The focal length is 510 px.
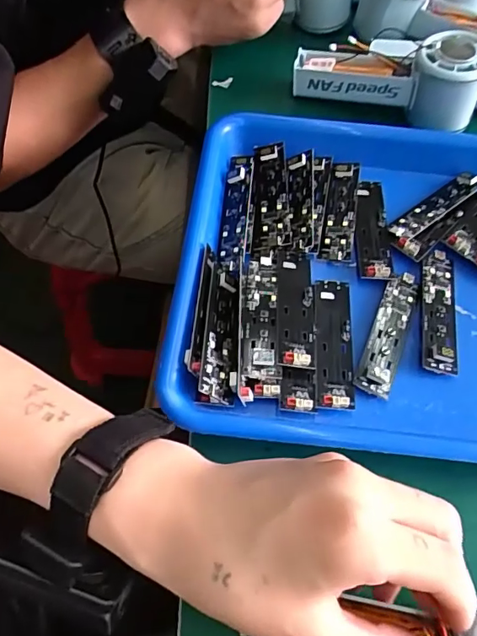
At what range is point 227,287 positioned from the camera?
0.328 meters

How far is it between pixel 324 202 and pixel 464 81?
0.142 metres

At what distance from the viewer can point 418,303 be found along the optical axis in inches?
13.40

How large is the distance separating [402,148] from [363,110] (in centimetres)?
6.7

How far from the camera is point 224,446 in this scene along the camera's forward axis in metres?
0.278

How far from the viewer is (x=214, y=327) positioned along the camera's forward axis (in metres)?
0.310

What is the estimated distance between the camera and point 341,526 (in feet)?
0.610

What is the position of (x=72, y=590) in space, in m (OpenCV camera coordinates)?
(-0.074, 0.121, 0.225)

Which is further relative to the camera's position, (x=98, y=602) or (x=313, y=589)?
(x=98, y=602)

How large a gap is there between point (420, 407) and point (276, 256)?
136 millimetres

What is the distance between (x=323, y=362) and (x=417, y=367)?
61 mm

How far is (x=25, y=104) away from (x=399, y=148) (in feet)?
1.036

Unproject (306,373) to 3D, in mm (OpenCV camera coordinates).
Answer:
(42, 34, 312)

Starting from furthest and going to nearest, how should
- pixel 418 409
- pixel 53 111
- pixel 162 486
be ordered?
pixel 53 111 → pixel 418 409 → pixel 162 486

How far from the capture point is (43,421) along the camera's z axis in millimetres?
235

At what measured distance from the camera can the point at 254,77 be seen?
1.509 ft

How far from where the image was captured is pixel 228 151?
0.397m

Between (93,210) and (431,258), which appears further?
(93,210)

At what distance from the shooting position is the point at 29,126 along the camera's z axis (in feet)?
1.471

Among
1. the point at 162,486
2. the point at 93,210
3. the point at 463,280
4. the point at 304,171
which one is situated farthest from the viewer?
the point at 93,210

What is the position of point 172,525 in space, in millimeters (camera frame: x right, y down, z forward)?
(-27, 86, 210)

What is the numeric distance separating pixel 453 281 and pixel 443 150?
11.4 cm

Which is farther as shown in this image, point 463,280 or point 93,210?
point 93,210
